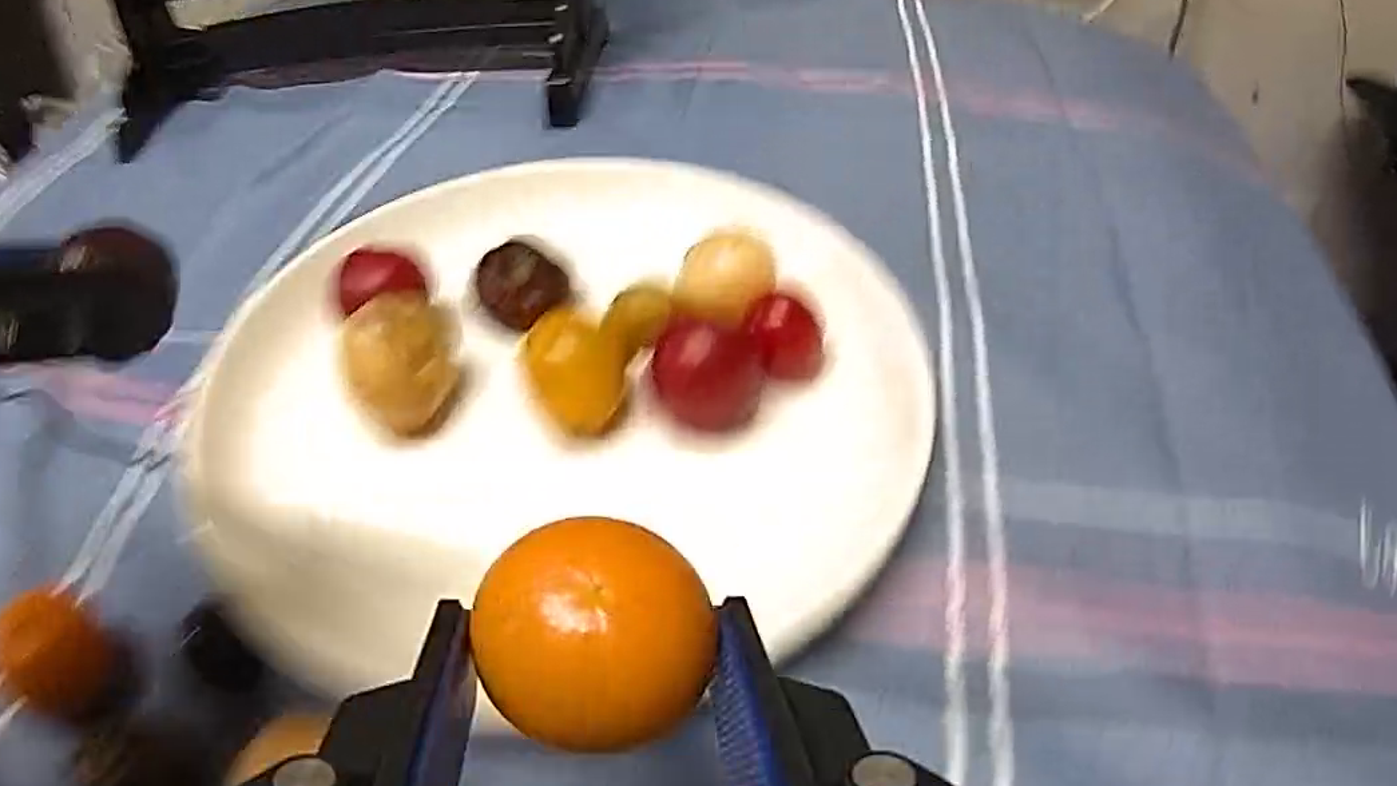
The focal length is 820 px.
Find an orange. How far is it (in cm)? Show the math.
Position in the image: (590, 630)
Endpoints: (469, 634), (715, 634)
Size in the image = 715 − 469 = 246 px
True size ≈ 3.3 cm
Distance from the camera = focal length × true size ÷ size in the image = 820 × 3.3 ÷ 246 = 11.0 cm
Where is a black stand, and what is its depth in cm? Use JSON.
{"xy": [559, 32], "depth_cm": 45.9}
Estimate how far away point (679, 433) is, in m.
0.28
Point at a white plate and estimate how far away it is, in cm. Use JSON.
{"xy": [329, 528], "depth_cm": 26.7}
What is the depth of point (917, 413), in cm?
24.4
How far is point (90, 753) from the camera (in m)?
0.20
